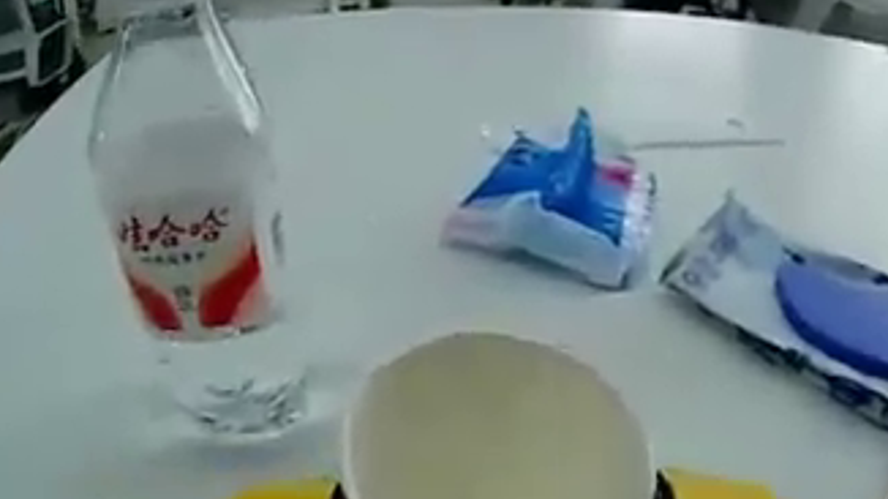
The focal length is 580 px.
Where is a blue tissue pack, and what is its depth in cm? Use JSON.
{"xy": [557, 224], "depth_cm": 28.6}
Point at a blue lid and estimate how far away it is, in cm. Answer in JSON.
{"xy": [853, 314], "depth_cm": 26.1}
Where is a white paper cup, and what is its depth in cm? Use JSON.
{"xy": [497, 464], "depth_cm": 13.0}
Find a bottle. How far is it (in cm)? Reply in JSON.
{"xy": [183, 164], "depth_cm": 13.4}
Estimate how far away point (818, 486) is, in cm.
18.8
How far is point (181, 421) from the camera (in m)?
0.20
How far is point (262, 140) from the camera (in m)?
0.15
